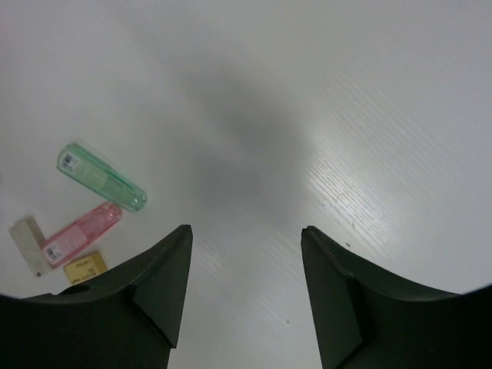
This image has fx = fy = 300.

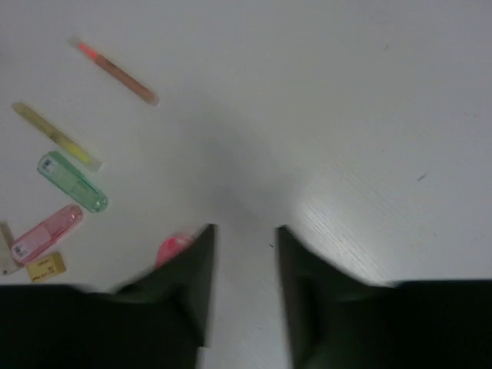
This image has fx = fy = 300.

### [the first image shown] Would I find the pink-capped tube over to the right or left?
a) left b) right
a

